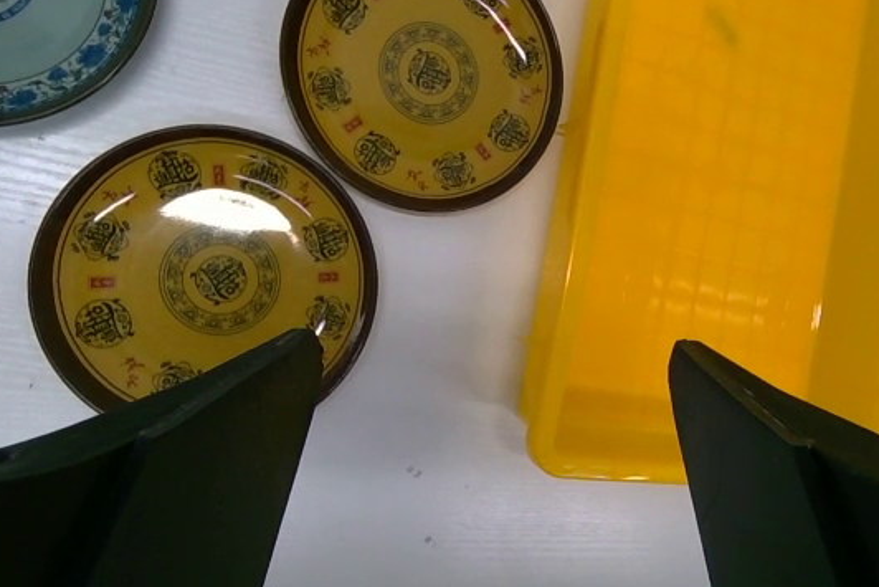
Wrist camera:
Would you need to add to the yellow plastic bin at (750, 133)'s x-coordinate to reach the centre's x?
no
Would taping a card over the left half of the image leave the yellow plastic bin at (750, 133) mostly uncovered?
yes
